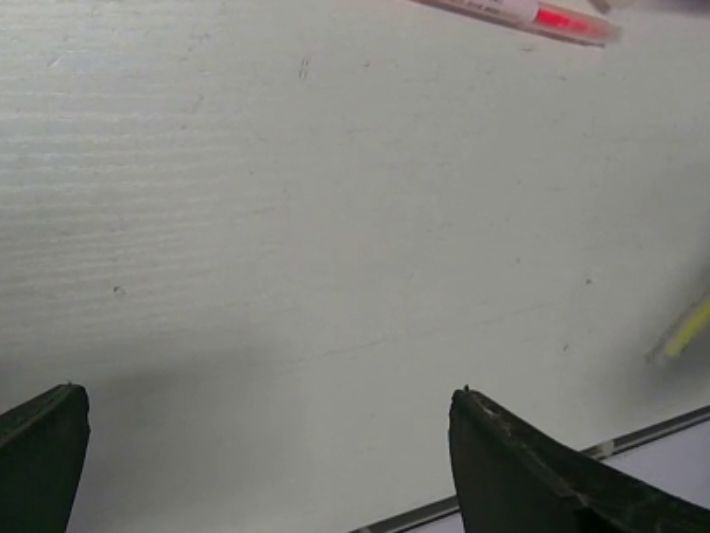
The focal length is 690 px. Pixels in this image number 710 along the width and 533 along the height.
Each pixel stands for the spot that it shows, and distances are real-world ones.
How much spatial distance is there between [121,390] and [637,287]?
0.889 feet

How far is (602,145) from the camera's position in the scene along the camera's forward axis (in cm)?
33.1

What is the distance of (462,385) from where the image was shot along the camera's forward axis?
32.5 cm

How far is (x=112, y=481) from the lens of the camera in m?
0.241

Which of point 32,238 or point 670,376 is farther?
point 670,376

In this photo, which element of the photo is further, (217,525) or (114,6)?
(217,525)

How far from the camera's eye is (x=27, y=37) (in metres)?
0.194

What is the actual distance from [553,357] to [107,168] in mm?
239

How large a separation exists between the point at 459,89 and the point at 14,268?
0.584 feet

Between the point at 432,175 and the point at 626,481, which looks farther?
the point at 432,175

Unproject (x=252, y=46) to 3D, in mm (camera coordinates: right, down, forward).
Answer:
(-34, -72, 231)

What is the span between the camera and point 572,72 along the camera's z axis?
310 mm

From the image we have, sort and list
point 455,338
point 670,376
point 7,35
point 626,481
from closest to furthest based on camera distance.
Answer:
point 626,481, point 7,35, point 455,338, point 670,376

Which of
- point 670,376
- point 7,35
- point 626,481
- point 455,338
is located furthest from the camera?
point 670,376

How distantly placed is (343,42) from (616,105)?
0.147 metres

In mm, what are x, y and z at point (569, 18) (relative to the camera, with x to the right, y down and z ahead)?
(85, -99, 292)

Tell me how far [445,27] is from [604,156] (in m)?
0.111

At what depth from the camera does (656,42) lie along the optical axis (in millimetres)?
333

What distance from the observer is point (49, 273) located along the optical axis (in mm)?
212

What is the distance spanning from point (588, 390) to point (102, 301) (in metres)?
0.266

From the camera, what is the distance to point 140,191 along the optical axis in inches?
8.74

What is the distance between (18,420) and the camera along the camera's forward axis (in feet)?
0.374

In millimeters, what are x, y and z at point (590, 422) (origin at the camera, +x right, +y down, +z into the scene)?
(129, 86, 386)
